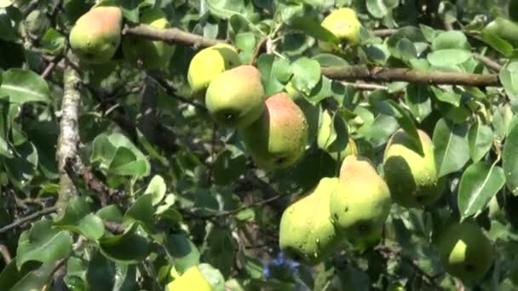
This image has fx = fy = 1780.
> Can the hand, opened 0.02 m, get around the green leaf near (119, 156)? Answer yes or no.
no
> So how far away from us is the thick branch near (409, 76) in this picture? No need to be exact.
about 1.6 m
> hmm, the small unripe fruit near (359, 202) or the green leaf near (119, 156), which one is actually larger
the small unripe fruit
